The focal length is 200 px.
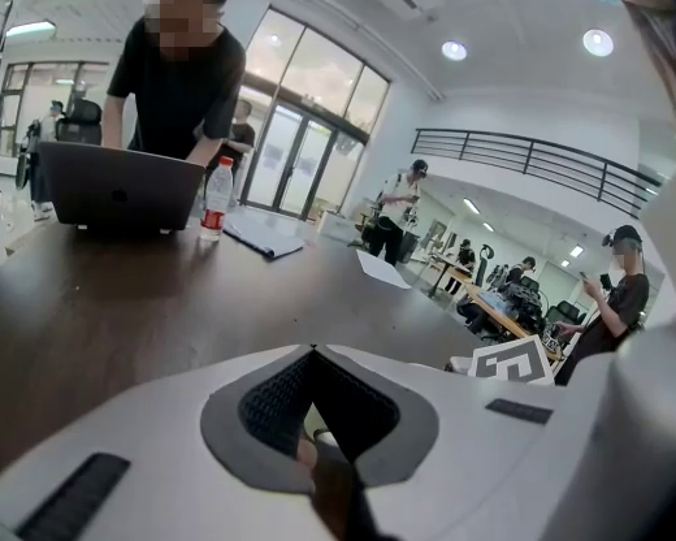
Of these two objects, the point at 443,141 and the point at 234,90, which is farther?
the point at 443,141

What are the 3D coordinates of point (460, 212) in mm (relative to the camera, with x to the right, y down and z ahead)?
(3338, -1474, 4814)

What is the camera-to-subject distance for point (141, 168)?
198 mm

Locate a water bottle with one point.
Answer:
(212,199)

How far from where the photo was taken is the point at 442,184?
4.287m

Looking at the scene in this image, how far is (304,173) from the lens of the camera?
3842mm

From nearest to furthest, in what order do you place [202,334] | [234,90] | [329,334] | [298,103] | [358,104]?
[202,334], [329,334], [234,90], [298,103], [358,104]

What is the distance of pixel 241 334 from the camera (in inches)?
10.50

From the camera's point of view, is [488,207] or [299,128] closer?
[299,128]

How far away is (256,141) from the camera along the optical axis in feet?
9.974

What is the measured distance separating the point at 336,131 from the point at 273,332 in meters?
4.538

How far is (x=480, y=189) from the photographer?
345.1cm

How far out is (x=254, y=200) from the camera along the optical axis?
364.9cm

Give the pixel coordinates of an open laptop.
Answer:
(120, 185)

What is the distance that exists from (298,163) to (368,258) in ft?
11.891

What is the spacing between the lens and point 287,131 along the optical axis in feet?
10.672

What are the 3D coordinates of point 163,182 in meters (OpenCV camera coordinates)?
(-0.309, -0.152, 0.247)

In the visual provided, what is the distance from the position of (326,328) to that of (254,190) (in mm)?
3976

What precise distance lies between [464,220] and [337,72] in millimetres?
4717
